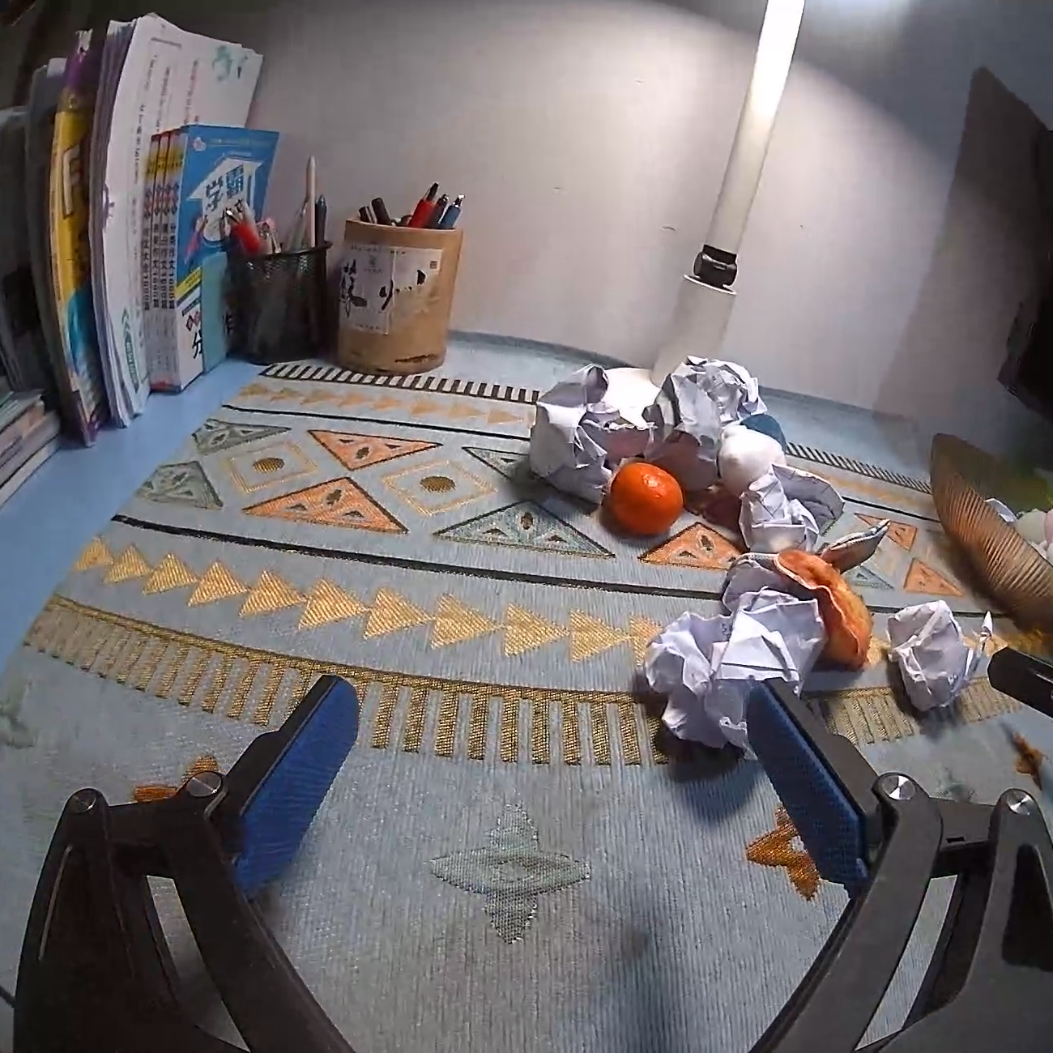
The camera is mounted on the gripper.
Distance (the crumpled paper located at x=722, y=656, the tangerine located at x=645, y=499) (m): 0.114
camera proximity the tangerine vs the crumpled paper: crumpled paper
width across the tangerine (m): 0.040
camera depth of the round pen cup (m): 0.326
